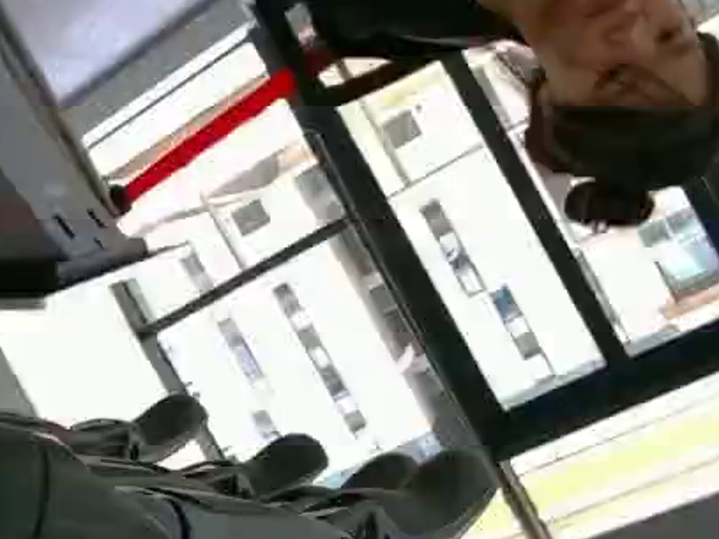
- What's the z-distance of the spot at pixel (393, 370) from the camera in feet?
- The camera is 12.5 feet from the spot at pixel (393, 370).
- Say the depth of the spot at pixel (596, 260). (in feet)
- Maybe 11.2 feet.
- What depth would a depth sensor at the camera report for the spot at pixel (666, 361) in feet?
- The depth is 11.1 feet.
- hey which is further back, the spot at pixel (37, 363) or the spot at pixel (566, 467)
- The spot at pixel (566, 467) is the farther one.
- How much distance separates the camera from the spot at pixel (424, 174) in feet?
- About 11.5 feet.
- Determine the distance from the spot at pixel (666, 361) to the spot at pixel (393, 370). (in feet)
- Straight line: 4.0 feet.
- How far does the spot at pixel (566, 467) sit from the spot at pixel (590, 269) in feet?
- approx 3.1 feet
